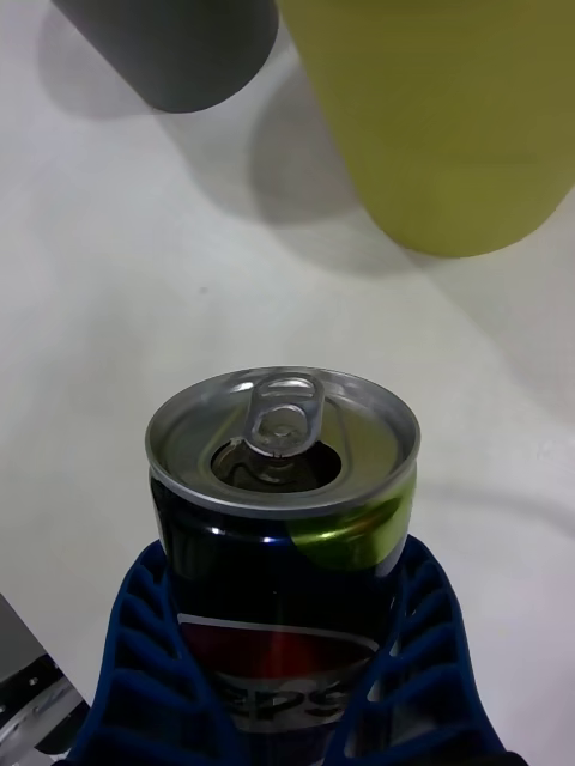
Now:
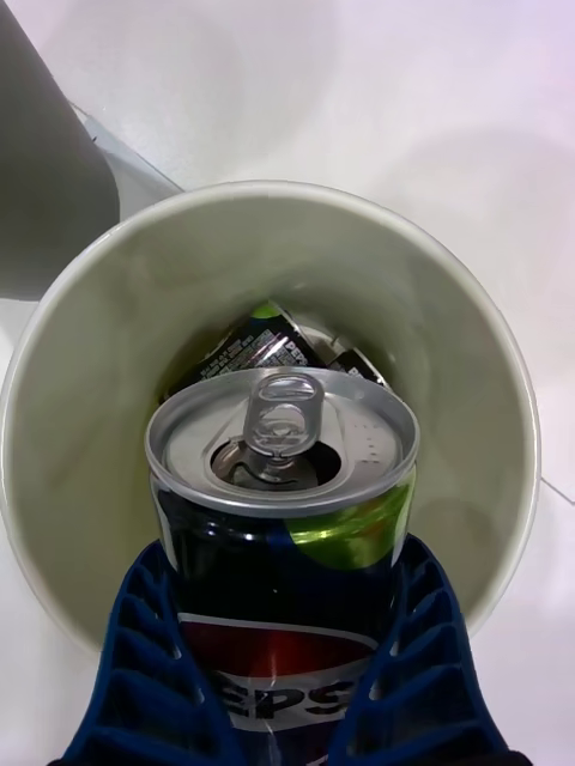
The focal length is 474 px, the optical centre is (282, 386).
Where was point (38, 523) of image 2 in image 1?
out of view
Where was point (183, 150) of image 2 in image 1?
out of view
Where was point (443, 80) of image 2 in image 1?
out of view
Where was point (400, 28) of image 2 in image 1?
out of view
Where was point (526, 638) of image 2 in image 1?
out of view
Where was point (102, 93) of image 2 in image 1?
out of view
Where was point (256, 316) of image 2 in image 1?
out of view
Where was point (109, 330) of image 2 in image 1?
out of view
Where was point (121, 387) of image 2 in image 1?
out of view
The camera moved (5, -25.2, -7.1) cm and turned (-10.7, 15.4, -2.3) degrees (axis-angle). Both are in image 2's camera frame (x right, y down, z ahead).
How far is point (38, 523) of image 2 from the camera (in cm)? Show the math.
Match in image 1: out of view, so can't triangulate
Depth ≈ 19.1 cm
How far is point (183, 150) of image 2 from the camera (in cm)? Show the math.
Match in image 1: out of view, so can't triangulate
Depth ≈ 40.0 cm
